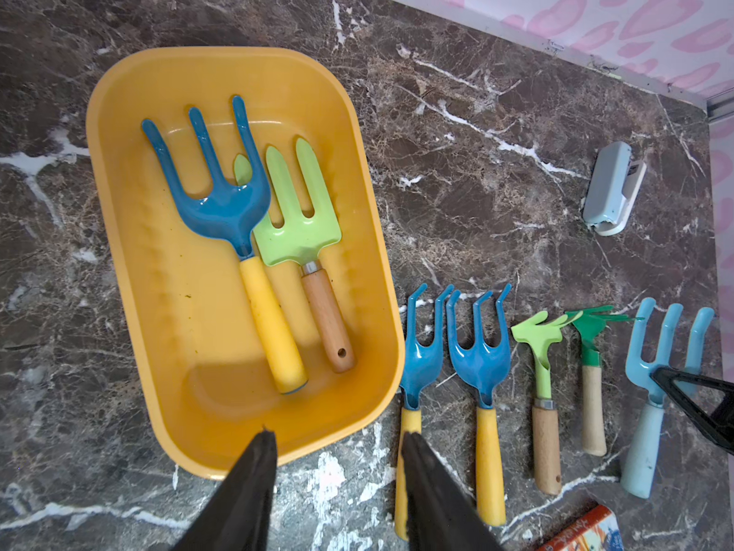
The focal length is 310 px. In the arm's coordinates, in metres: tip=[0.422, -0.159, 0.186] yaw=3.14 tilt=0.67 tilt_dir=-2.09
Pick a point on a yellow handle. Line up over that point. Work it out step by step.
Yellow handle: at (273, 326)
Spot straight below the gripper: (268, 365)
Gap right in the image: about 0.003 m
Gap up in the image: about 0.027 m
Image right, in the arm's axes = (cos(yaw), sin(yaw)) = (cos(3.14), sin(3.14)) = (-1.000, 0.002)
Image up, in the arm's axes = (-sin(yaw), cos(yaw)) = (-0.002, -1.000)
Move = gap right * image right + gap up * image up = 0.003 * (-1.000, 0.002) + 0.027 * (-0.002, -1.000) = (-0.003, -0.027) m
Goal = tip + move = (0.422, -0.159) + (-0.003, -0.027) = (0.419, -0.186) m
Distance to move = sqrt((-0.003)^2 + (-0.027)^2) = 0.027 m
Lined up before the move (within 0.02 m)? 0.027 >= 0.02, so no
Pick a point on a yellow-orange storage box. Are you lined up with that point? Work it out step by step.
Yellow-orange storage box: at (175, 310)
Spot straight below the gripper: (268, 365)
Gap right in the image: about -0.066 m
Gap up in the image: about 0.039 m
Image right, in the arm's axes = (cos(yaw), sin(yaw)) = (cos(3.14), sin(3.14)) = (-1.000, 0.002)
Image up, in the arm's axes = (-sin(yaw), cos(yaw)) = (-0.002, -1.000)
Move = gap right * image right + gap up * image up = -0.066 * (-1.000, 0.002) + 0.039 * (-0.002, -1.000) = (0.066, -0.039) m
Goal = tip + move = (0.422, -0.159) + (0.066, -0.039) = (0.488, -0.198) m
Distance to move = sqrt(0.066^2 + (-0.039)^2) = 0.077 m
Lined up (within 0.02 m)? 0.077 >= 0.02, so no
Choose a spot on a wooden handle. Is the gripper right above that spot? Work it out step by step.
Wooden handle: at (298, 229)
Spot straight below the gripper: (268, 365)
Gap right in the image: about 0.023 m
Gap up in the image: about 0.101 m
Image right, in the arm's axes = (cos(yaw), sin(yaw)) = (cos(3.14), sin(3.14)) = (-1.000, 0.002)
Image up, in the arm's axes = (-sin(yaw), cos(yaw)) = (-0.002, -1.000)
Move = gap right * image right + gap up * image up = 0.023 * (-1.000, 0.002) + 0.101 * (-0.002, -1.000) = (-0.023, -0.101) m
Goal = tip + move = (0.422, -0.159) + (-0.023, -0.101) = (0.399, -0.260) m
Distance to move = sqrt((-0.023)^2 + (-0.101)^2) = 0.104 m
Lined up (within 0.02 m)? 0.104 >= 0.02, so no
